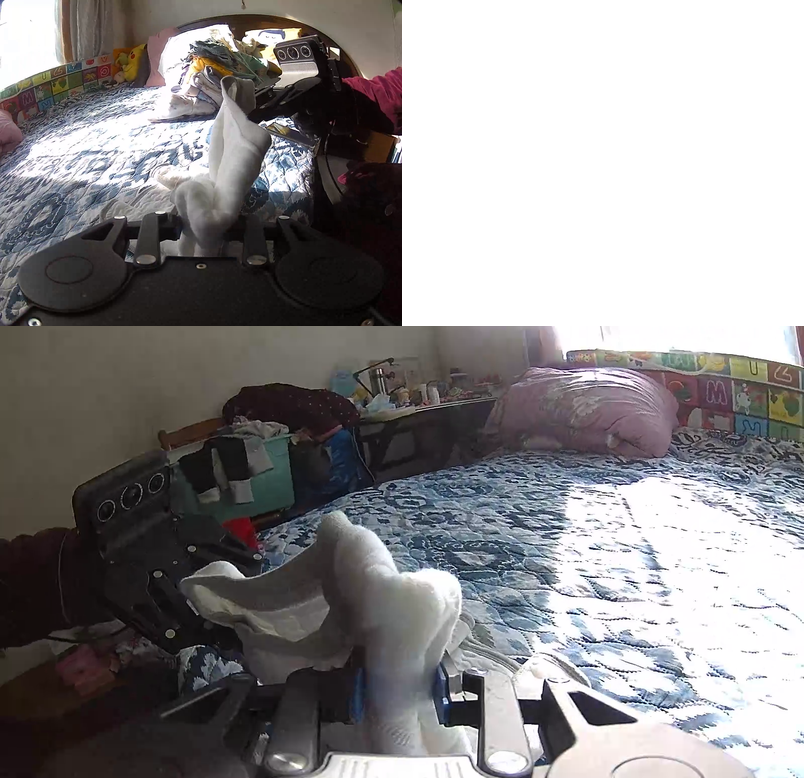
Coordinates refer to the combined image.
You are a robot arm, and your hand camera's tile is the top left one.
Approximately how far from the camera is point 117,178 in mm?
381

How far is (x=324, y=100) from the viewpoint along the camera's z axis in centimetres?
18.0

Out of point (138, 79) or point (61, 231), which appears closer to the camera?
point (61, 231)

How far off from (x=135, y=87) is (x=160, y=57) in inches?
14.58

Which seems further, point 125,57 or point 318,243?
point 125,57

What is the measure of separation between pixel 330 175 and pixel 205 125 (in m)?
0.406

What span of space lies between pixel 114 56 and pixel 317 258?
2163mm

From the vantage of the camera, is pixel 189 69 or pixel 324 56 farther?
pixel 189 69

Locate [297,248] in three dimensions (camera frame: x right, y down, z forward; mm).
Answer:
(38, 34, 61)

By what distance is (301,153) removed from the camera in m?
0.432

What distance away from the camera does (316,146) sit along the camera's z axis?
0.453 m

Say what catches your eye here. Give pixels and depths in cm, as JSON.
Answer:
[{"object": "bedspread", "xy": [75, 150], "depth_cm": 52.2}]

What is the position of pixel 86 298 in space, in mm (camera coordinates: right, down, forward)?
(-34, 40, 36)

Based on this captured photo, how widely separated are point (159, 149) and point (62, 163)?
1.025ft

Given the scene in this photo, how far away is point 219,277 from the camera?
5.3 centimetres

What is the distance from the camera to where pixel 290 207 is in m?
0.290

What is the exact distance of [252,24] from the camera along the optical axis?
3.296 feet

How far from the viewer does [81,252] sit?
0.054 m
